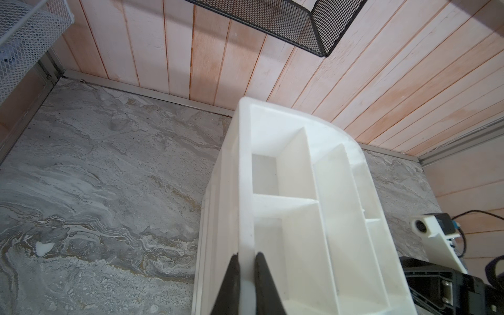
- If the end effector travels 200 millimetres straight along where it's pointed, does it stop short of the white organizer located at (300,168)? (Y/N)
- N
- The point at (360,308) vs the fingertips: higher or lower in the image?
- lower
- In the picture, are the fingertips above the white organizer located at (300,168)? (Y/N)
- N
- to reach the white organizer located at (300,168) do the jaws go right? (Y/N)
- Y
